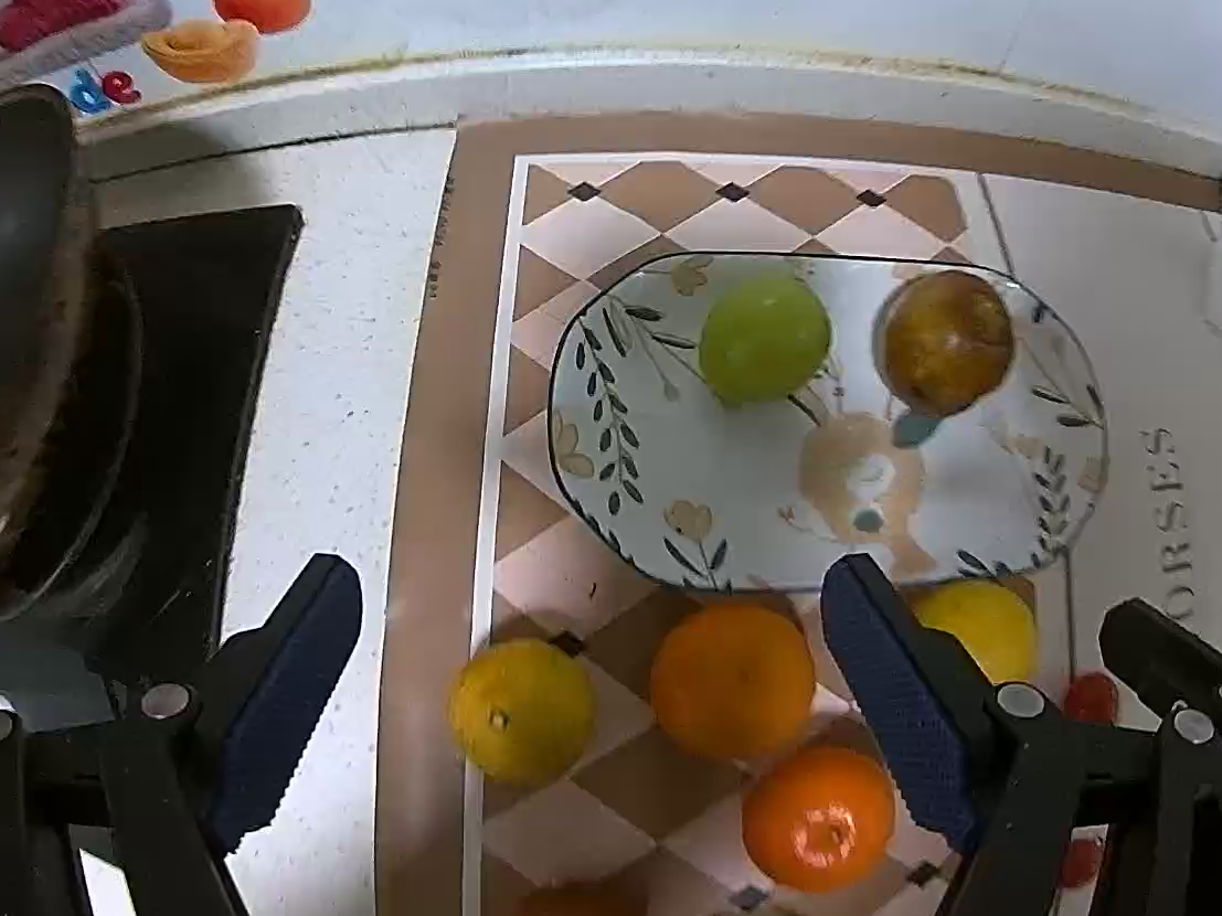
Query: Splitting the image with a vertical line between the green apple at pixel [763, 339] and the yellow lemon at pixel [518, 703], is the yellow lemon in the left or right part? Return JSON.
Result: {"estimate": "left"}
Query: When the green apple and the yellow lemon are slid together sideways, which edge of the green apple makes contact, left or right? Return JSON.
Result: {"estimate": "left"}
